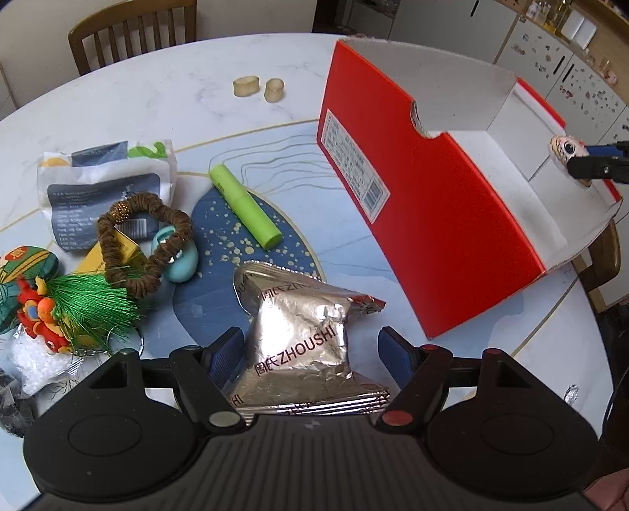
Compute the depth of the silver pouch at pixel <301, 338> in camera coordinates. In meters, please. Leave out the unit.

0.136

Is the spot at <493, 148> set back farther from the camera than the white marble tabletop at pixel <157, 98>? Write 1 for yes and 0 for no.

1

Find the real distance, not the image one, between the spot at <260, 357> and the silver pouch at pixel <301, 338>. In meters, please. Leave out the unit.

0.023

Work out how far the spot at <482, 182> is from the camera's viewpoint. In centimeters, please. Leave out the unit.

11.8

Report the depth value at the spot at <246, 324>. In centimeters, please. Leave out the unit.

18.1

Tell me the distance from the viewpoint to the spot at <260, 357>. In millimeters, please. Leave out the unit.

137

